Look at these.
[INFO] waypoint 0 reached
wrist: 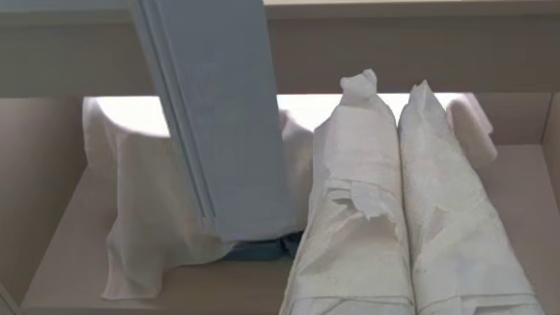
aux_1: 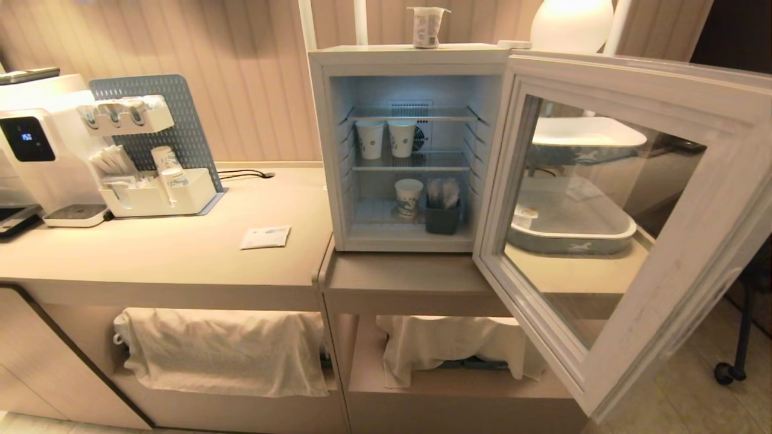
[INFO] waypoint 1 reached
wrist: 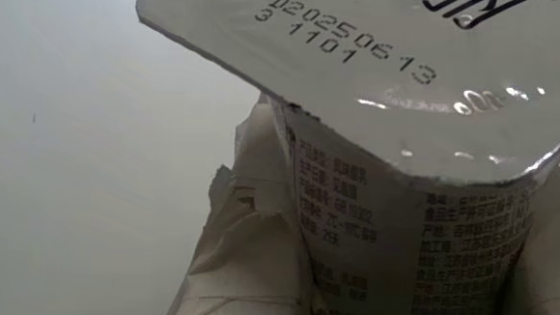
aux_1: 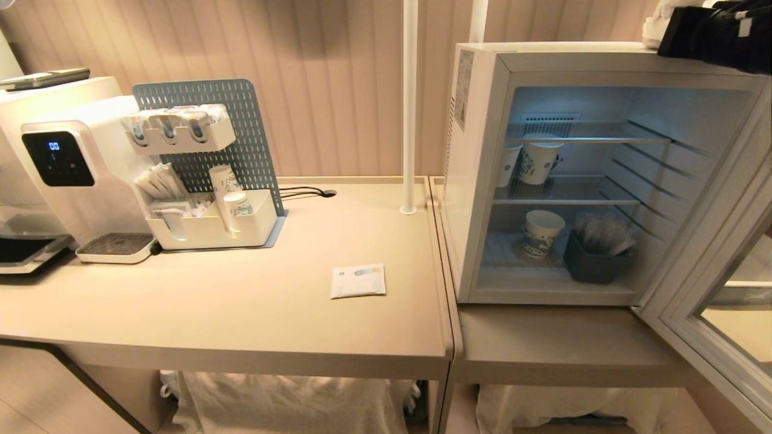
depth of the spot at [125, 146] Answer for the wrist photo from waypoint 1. 324 mm
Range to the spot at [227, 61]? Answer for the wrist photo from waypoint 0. 259 mm
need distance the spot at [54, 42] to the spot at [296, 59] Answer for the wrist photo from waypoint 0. 225 mm
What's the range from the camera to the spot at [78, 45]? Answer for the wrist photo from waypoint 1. 403 mm
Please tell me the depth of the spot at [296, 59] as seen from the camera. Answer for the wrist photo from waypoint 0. 579 mm
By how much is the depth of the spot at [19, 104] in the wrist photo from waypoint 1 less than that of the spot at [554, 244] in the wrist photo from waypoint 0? 572 mm
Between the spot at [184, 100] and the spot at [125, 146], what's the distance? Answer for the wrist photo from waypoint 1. 44 mm
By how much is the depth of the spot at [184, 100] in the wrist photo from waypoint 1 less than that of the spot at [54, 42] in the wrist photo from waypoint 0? 252 mm
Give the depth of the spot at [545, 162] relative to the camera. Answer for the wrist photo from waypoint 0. 1053 mm
